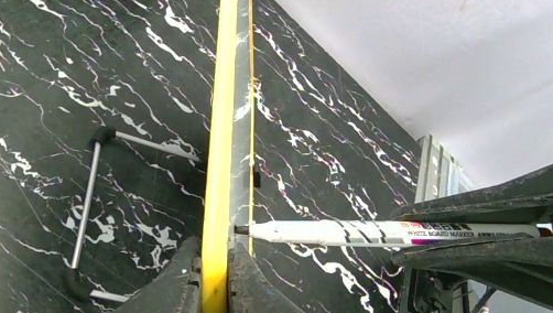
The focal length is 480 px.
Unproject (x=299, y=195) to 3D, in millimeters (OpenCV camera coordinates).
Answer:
(24, 45, 548)

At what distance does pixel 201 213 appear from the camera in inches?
17.30

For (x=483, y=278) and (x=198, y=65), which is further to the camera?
(x=198, y=65)

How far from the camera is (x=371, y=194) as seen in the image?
0.657 metres

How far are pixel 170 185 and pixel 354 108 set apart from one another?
0.403 metres

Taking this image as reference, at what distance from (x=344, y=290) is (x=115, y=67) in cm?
33.2

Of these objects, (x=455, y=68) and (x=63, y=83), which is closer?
(x=63, y=83)

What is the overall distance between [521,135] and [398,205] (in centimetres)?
29.3

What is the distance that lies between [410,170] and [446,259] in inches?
23.75

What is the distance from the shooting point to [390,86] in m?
0.843

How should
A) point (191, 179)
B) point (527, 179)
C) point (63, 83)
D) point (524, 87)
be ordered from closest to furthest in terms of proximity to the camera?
1. point (527, 179)
2. point (63, 83)
3. point (191, 179)
4. point (524, 87)

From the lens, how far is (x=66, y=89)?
0.409 meters

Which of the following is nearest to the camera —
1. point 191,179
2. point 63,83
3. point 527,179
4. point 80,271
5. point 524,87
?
point 527,179

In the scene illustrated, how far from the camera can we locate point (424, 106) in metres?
0.850

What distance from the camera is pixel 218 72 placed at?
0.157 meters

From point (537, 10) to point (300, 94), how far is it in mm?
356

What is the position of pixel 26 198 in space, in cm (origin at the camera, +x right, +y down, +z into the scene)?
(-18.4, 3.1, 33.1)

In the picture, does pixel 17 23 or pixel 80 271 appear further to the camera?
pixel 17 23

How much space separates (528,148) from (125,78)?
68.6 cm

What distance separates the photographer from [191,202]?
437 millimetres

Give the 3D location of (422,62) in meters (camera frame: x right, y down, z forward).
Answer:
(0.231, -0.149, 0.807)

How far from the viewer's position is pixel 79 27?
0.462m

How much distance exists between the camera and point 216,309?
4.50 inches
